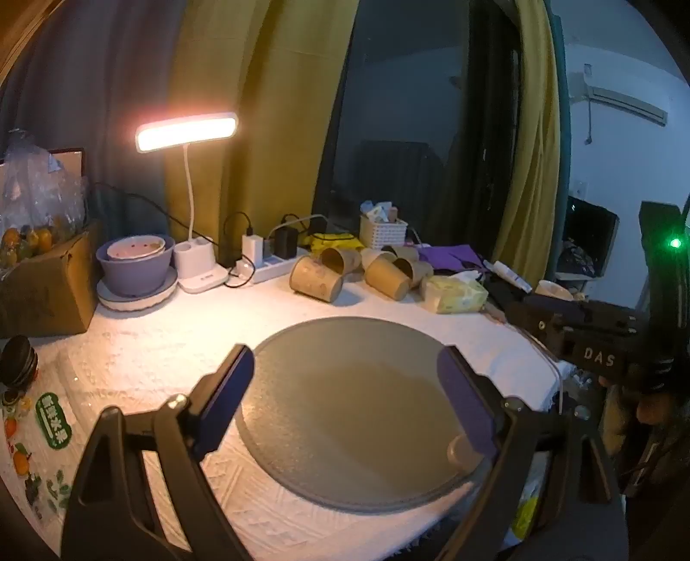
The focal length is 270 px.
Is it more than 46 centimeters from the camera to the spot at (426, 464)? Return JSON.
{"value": false}

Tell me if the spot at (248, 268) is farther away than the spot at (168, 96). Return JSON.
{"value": true}

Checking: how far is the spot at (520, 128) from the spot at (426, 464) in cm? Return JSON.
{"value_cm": 131.5}

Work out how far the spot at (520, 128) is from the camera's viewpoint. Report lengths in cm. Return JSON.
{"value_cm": 85.9}

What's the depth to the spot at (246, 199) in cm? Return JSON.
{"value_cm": 52.1}

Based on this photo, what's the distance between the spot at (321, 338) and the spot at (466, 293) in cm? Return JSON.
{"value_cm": 29.8}

